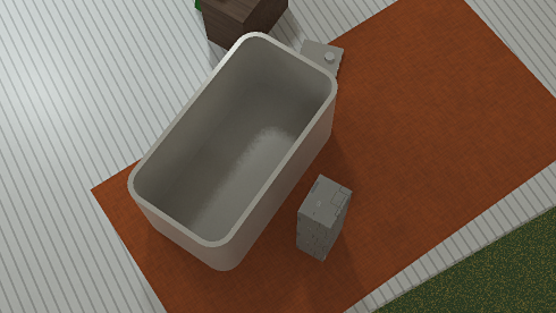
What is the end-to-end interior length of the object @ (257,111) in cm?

25

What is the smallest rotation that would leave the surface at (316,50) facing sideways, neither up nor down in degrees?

90

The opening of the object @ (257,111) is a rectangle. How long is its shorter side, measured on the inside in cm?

13

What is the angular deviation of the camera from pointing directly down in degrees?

22

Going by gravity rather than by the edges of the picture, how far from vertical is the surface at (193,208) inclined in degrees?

90

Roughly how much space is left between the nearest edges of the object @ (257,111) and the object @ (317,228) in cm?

5

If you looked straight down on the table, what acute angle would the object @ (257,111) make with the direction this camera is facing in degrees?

37

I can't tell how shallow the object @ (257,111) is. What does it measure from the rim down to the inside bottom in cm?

12

